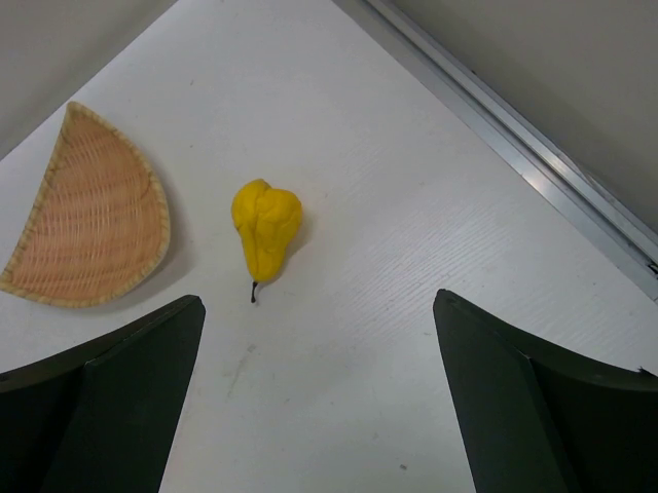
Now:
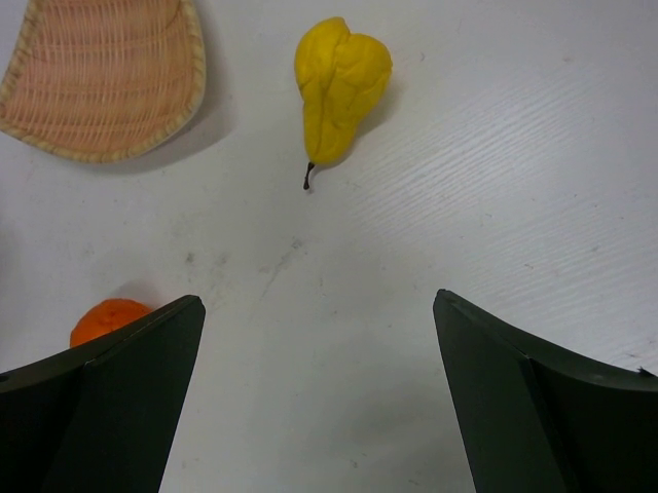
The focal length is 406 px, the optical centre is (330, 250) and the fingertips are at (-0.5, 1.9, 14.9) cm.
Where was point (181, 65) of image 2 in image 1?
[152, 224]
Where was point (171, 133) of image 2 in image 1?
[145, 274]
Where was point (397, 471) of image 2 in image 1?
out of view
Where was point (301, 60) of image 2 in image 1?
[235, 211]
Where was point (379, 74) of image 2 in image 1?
[291, 212]
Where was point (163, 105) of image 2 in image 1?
[140, 254]
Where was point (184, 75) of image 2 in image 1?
[155, 231]
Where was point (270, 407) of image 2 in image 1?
out of view
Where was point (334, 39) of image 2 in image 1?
[255, 195]
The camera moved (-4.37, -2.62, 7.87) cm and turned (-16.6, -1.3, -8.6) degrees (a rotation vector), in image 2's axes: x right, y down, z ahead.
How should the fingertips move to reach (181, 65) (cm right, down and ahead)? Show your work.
In image 1: (152, 224)
Lens distortion: small
Corrected for the turn = (152, 224) rotated by (16.6, 1.3, 8.6) degrees = (166, 73)
Parallax in x = 166 − 181 = -15 px
Pixels from centre = 166 − 330 = -164 px
Depth = (focal length × move right − pixels from centre × move ahead) / parallax = (406 × (-4.37) − (-164) × 7.87) / (-15) = (-1774.22 − (-1290.68)) / (-15) = -483.54 / (-15) = 32.2 cm
Right of the camera ≈ -12.0 cm
Down from the camera ≈ -14.9 cm
From the fingertips = (right, down, depth) − fingertips = (-12.0, -14.9, 32.2) − (-0.5, 1.9, 14.9) = (-11.5, -16.8, 17.3) cm
Between the fingers? no
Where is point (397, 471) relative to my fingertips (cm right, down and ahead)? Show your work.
In image 1: out of view, so can't triangulate
Depth ≈ 27.9 cm
Right of the camera ≈ 4.6 cm
Down from the camera ≈ 15.4 cm
From the fingertips = (right, down, depth) − fingertips = (4.6, 15.4, 27.9) − (-0.5, 1.9, 14.9) = (5.1, 13.5, 13.0) cm
Between the fingers? no
